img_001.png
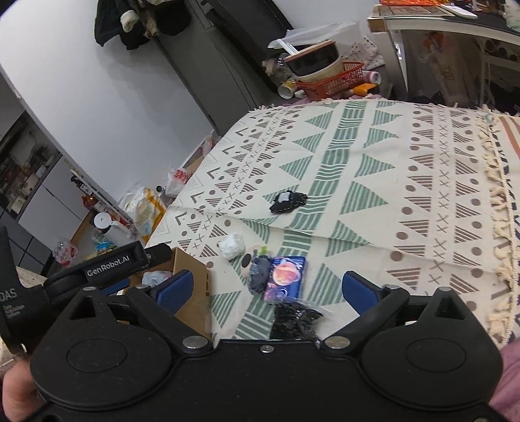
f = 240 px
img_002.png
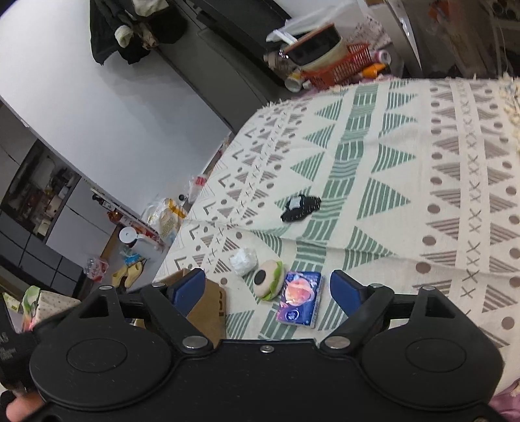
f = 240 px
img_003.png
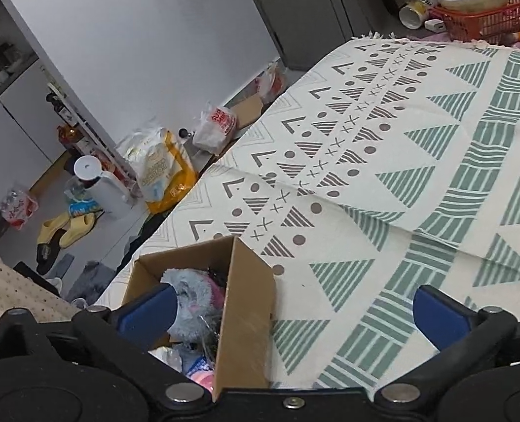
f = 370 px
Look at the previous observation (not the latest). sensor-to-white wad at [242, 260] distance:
394mm
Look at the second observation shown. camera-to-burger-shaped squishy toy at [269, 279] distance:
336mm
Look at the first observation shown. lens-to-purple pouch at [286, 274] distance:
343mm
